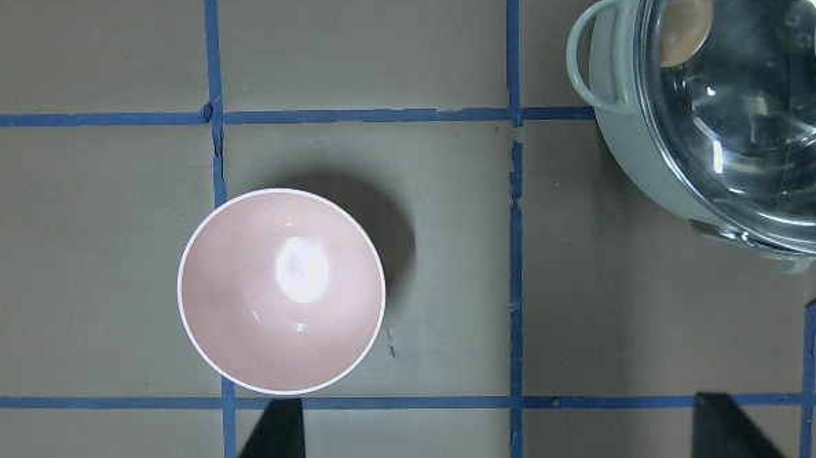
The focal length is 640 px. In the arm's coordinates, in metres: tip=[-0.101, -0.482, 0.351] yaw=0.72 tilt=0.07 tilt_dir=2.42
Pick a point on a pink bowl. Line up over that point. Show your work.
Pink bowl: pixel (280, 274)
Where the gripper would land: (467, 236)
Offset right in the image ≈ -0.152 m
Offset up in the image ≈ -0.028 m
Image right, in the arm's axes = (cos(yaw), sin(yaw)) = (cos(0.72), sin(0.72)) = (0.752, 0.659)
Image up, in the arm's axes = (-sin(yaw), cos(yaw)) = (-0.659, 0.752)
Move = offset right × image right + offset up × image up = -0.152 × (0.752, 0.659) + (-0.028) × (-0.659, 0.752) = (-0.096, -0.121) m
Goal = tip + move = (-0.101, -0.482) + (-0.096, -0.121) = (-0.197, -0.603) m
Length of the move = √((-0.096)² + (-0.121)²) = 0.154 m
Lined up before the move (within 0.02 m)? 0.154 ≥ 0.02, so no
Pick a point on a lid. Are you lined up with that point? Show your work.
Lid: pixel (760, 26)
Where the gripper would land: (467, 236)
Offset right in the image ≈ 0.211 m
Offset up in the image ≈ 0.153 m
Image right, in the arm's axes = (cos(yaw), sin(yaw)) = (cos(0.72), sin(0.72)) = (0.752, 0.659)
Image up, in the arm's axes = (-sin(yaw), cos(yaw)) = (-0.659, 0.752)
Move = offset right × image right + offset up × image up = 0.211 × (0.752, 0.659) + 0.153 × (-0.659, 0.752) = (0.058, 0.254) m
Goal = tip + move = (-0.101, -0.482) + (0.058, 0.254) = (-0.043, -0.228) m
Length of the move = √(0.058² + 0.254²) = 0.261 m
Lined up (within 0.02 m)? 0.261 ≥ 0.02, so no
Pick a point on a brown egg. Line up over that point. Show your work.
Brown egg: pixel (685, 26)
Where the gripper would land: (467, 236)
Offset right in the image ≈ 0.147 m
Offset up in the image ≈ 0.148 m
Image right, in the arm's axes = (cos(yaw), sin(yaw)) = (cos(0.72), sin(0.72)) = (0.752, 0.659)
Image up, in the arm's axes = (-sin(yaw), cos(yaw)) = (-0.659, 0.752)
Move = offset right × image right + offset up × image up = 0.147 × (0.752, 0.659) + 0.148 × (-0.659, 0.752) = (0.013, 0.208) m
Goal = tip + move = (-0.101, -0.482) + (0.013, 0.208) = (-0.088, -0.274) m
Length of the move = √(0.013² + 0.208²) = 0.208 m
Lined up before the move (within 0.02 m)? 0.208 ≥ 0.02, so no
